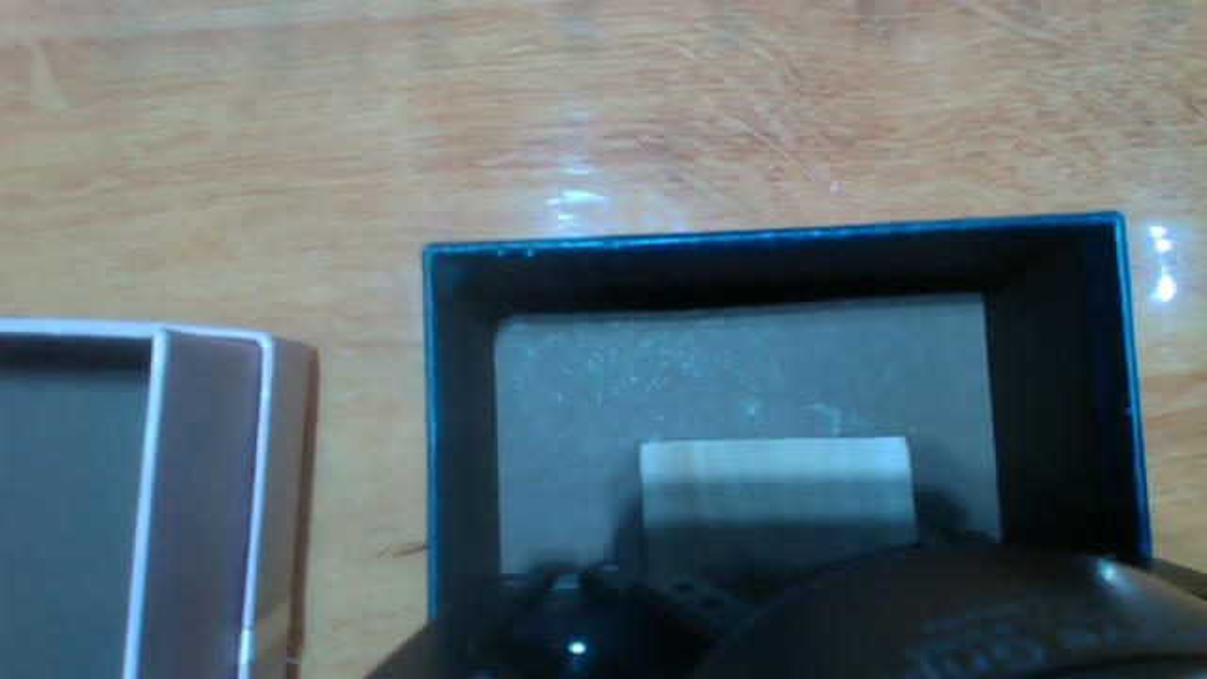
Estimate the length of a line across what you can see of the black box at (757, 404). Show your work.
Real size: about 14.6 cm
Opposite edges: (429, 428), (1136, 377)
Size in pixels = sqrt((1136 - 429)^2 + (428 - 377)^2) = 709 px
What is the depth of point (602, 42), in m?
0.26
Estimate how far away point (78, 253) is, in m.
0.25
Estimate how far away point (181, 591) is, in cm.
18.5
